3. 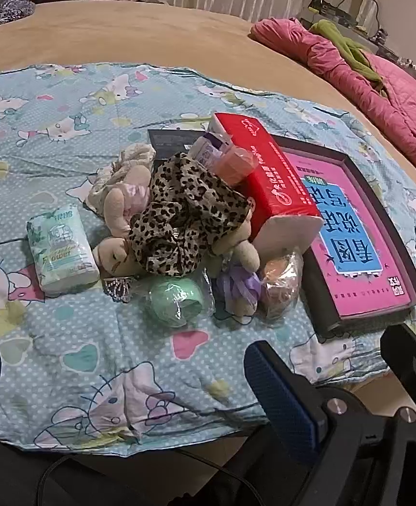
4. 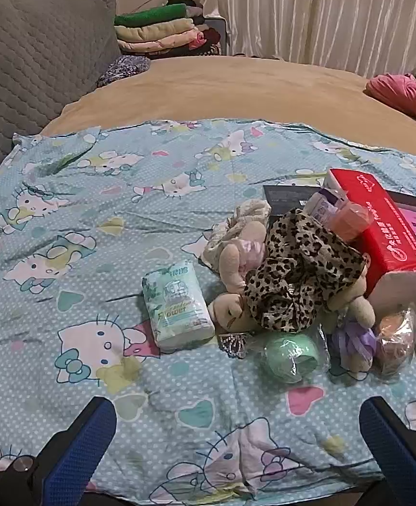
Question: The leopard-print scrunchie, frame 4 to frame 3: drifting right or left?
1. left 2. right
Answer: 1. left

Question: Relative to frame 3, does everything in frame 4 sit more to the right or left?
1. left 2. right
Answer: 2. right

